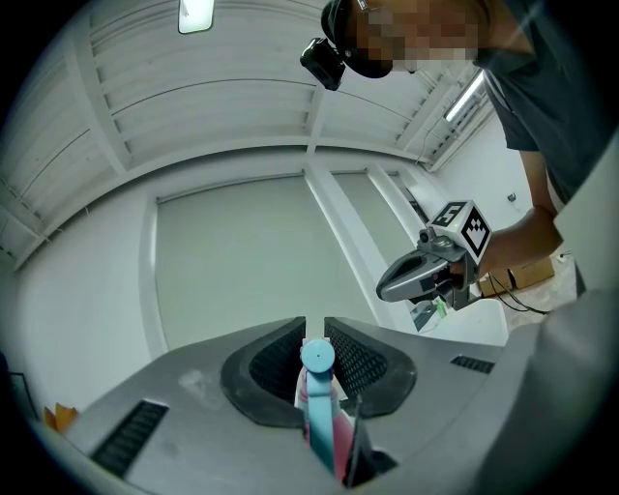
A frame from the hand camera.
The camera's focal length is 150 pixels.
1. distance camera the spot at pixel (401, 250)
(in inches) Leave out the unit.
57.9
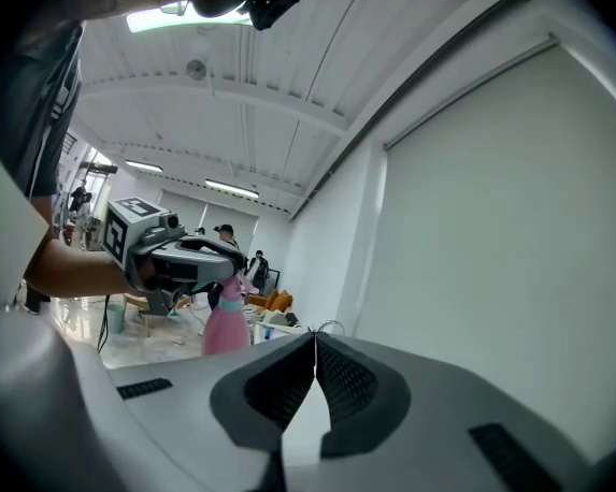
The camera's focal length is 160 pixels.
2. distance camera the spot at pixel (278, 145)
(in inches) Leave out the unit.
81.0
